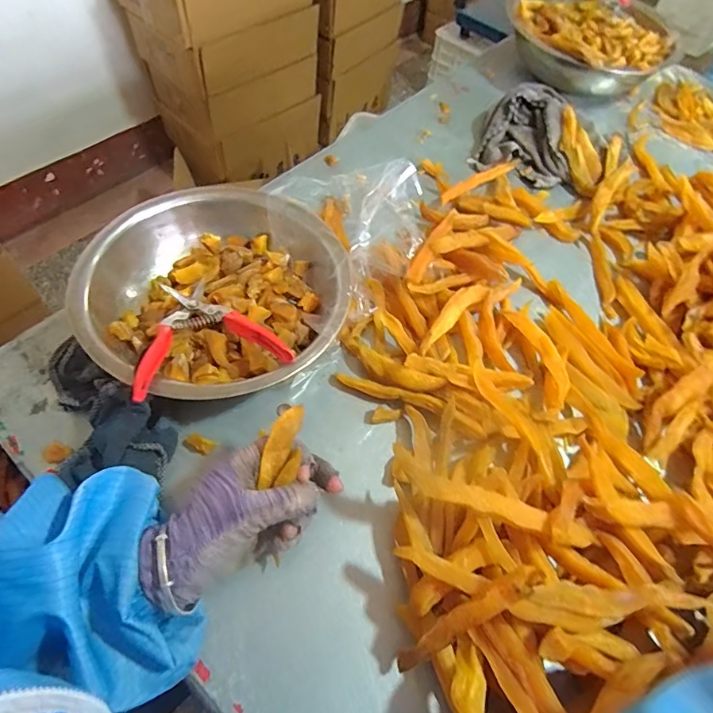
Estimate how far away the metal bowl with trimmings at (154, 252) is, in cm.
47.3
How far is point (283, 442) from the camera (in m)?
0.352
